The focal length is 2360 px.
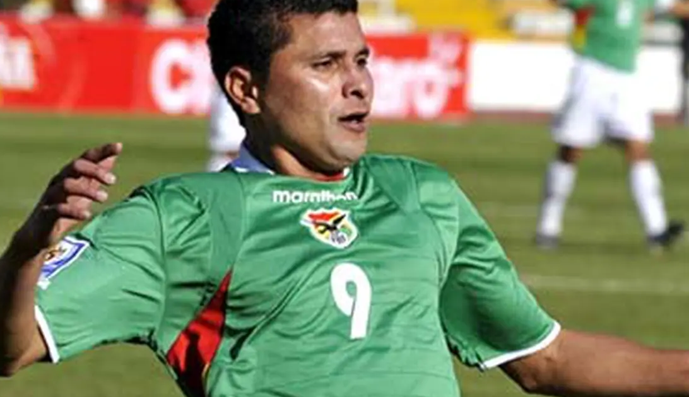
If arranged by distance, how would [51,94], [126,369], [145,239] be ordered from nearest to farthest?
[145,239], [126,369], [51,94]

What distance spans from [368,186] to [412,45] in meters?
29.6

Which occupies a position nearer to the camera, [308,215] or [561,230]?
[308,215]

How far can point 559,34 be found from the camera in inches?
1745

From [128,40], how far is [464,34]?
17.3 ft

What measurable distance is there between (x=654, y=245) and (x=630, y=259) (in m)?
0.81

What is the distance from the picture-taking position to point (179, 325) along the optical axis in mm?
5105

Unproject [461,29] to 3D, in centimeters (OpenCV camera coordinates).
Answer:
(202, -292, 4081)

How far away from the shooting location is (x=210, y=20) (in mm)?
5415

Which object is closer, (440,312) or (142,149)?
(440,312)

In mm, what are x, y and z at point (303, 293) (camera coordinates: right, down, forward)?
(-90, 208, 5149)

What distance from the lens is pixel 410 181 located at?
215 inches

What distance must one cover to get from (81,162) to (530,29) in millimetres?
40420

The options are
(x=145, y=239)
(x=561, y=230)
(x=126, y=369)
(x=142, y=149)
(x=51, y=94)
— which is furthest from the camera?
(x=51, y=94)

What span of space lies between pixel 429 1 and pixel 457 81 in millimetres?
10633

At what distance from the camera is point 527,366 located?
568cm

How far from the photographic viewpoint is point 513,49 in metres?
40.5

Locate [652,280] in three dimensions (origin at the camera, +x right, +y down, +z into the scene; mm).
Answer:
(2141, 568, 16419)

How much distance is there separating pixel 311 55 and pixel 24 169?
19.6 metres

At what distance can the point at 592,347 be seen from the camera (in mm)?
5661

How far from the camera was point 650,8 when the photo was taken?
19.4 meters

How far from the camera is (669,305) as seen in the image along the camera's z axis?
1500cm
